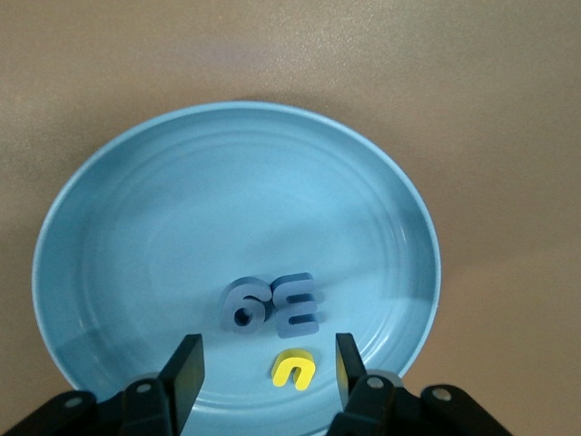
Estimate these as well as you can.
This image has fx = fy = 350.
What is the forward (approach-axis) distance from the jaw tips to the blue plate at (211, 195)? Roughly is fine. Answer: The blue plate at (211, 195): 2 centimeters.
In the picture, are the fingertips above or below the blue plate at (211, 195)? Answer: In the picture, the fingertips are below the blue plate at (211, 195).
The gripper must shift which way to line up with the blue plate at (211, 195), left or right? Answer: left
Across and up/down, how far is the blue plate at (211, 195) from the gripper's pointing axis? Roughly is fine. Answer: You'd move 3 centimeters to the left and 7 centimeters up.
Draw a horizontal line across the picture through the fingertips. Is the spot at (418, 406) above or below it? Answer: In the picture, the spot at (418, 406) is below the fingertips.
